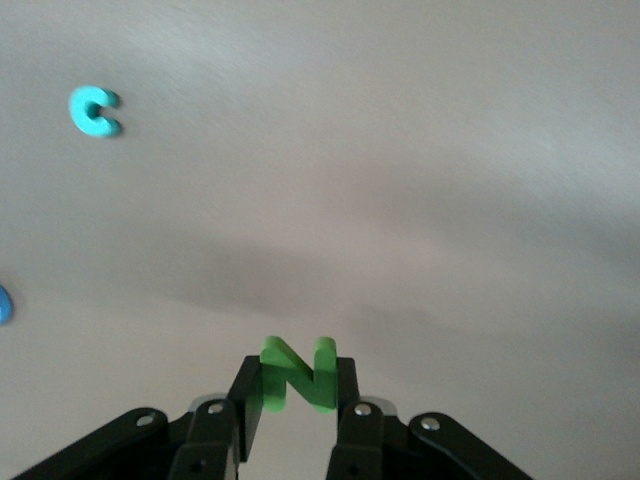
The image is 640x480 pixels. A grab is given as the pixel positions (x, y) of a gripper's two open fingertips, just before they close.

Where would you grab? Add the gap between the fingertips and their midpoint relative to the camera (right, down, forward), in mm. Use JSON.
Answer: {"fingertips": [[94, 64], [102, 156]], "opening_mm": 46, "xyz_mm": [-119, -70, 204]}

